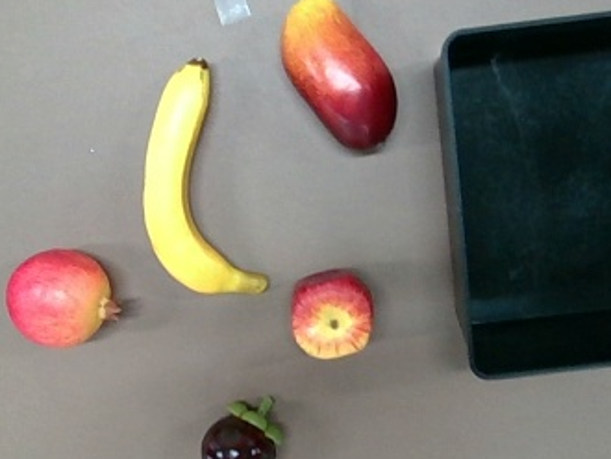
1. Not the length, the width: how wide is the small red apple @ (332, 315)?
Maybe 61 millimetres.
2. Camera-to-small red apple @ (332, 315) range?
It's 537 millimetres away.
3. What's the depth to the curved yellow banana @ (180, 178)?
Roughly 558 millimetres.
